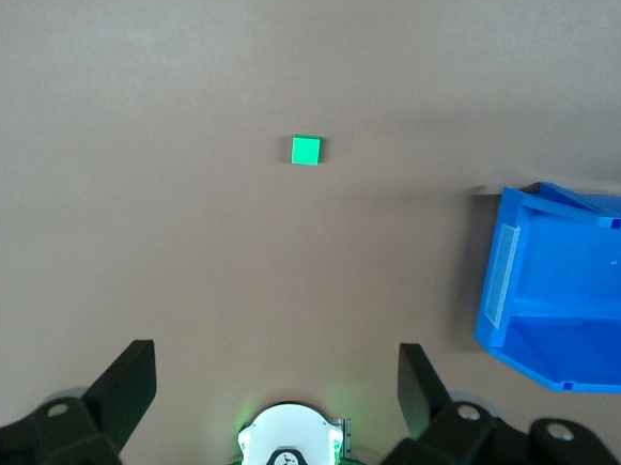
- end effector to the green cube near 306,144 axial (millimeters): 407
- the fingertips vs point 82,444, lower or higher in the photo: higher
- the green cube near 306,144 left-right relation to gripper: right
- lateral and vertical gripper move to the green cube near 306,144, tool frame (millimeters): right by 13, up by 119
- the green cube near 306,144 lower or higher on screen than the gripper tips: higher
